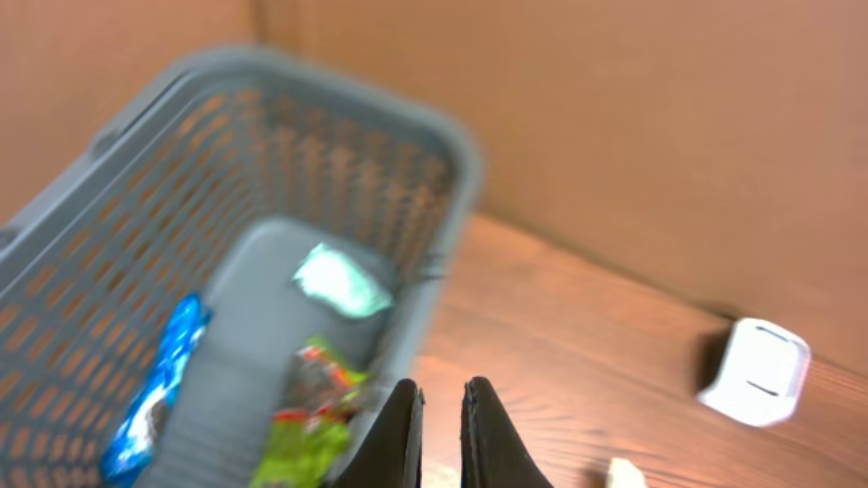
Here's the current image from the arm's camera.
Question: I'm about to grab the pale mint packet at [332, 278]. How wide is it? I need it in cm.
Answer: 6.0 centimetres

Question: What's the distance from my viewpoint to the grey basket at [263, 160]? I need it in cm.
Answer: 52.5 centimetres

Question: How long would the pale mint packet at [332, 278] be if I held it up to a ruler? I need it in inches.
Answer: 4.5 inches

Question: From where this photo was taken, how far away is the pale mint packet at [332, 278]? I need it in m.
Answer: 0.556 metres

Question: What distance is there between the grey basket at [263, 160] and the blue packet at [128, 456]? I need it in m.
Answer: 0.334 metres

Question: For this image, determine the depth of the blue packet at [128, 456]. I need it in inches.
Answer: 16.4 inches

